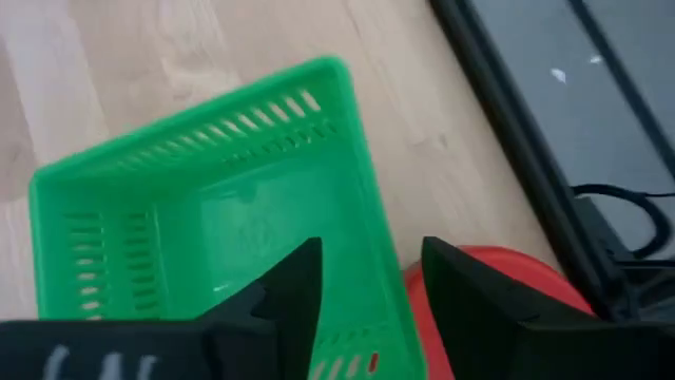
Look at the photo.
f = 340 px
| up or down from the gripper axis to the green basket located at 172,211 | Down. |
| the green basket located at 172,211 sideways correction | 0.110 metres to the left. |
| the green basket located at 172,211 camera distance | 0.201 metres. |
